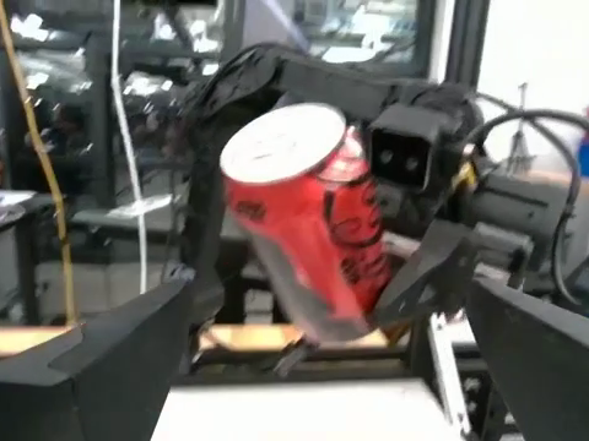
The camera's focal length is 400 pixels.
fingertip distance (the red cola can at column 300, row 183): 6.6 centimetres
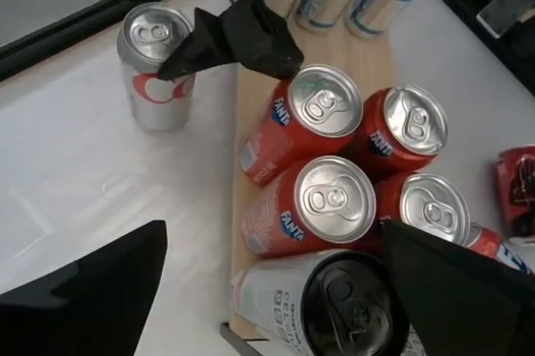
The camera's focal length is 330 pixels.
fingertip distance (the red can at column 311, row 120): 12.1 centimetres
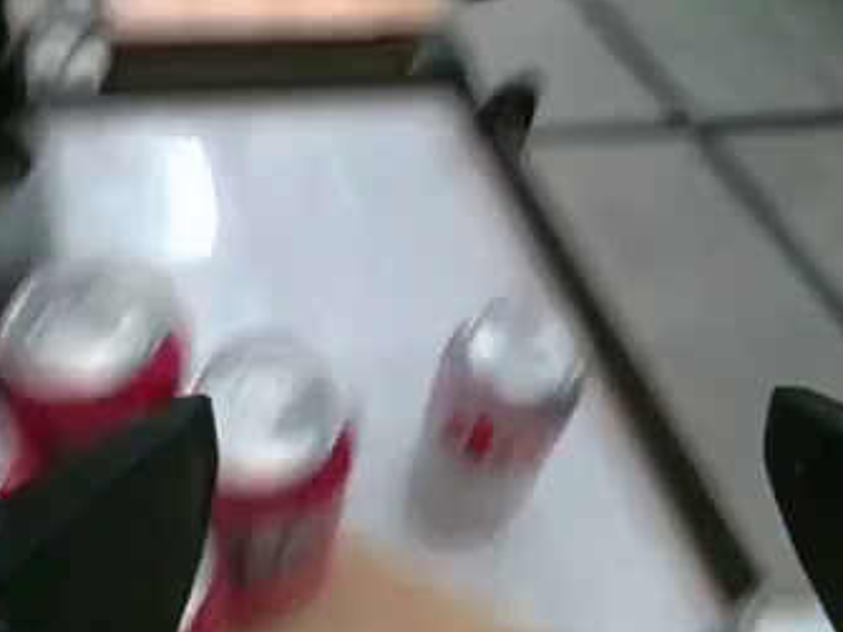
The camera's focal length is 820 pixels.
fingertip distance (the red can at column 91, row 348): 20.2 centimetres
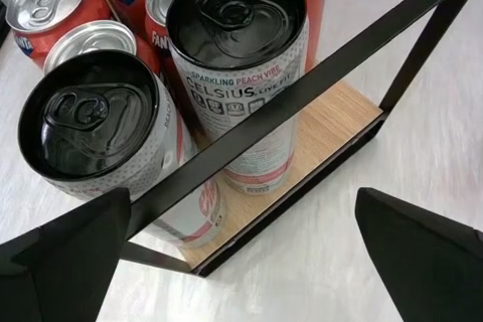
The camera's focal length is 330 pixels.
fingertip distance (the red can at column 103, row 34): 12.7 centimetres
